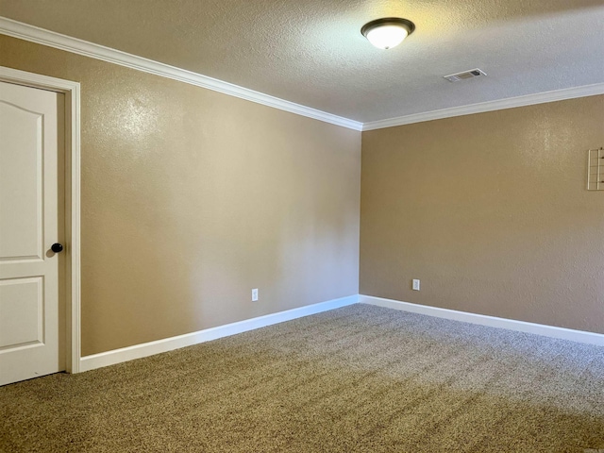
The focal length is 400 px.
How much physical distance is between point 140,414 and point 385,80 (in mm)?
3246

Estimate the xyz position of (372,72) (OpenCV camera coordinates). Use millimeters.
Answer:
(602, -1321, 3445)

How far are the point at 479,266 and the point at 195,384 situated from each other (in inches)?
130

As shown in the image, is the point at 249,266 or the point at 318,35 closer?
the point at 318,35

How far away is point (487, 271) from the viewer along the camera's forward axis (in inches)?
176

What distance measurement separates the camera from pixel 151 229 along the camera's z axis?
3.38 meters

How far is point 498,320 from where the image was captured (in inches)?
172

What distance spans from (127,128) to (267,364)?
7.16 ft

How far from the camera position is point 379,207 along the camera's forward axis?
5348mm

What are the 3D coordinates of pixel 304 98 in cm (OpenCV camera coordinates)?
(3, -136, 428)

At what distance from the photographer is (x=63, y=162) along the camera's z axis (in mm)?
2965

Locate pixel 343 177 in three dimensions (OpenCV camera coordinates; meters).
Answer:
(0.55, -0.64, 5.28)

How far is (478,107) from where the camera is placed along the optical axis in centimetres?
444

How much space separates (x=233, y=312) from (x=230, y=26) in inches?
102

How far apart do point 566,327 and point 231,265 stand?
337 centimetres

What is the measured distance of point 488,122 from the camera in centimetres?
443

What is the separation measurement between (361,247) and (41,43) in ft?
13.5

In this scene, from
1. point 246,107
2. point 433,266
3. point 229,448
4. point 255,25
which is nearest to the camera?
point 229,448

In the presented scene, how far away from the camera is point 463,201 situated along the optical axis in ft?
15.2

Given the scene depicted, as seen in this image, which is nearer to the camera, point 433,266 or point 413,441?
point 413,441

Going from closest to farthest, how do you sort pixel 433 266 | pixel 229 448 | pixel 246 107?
pixel 229 448
pixel 246 107
pixel 433 266

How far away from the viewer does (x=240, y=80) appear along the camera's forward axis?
3.72 meters

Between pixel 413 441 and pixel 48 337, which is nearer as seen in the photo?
pixel 413 441
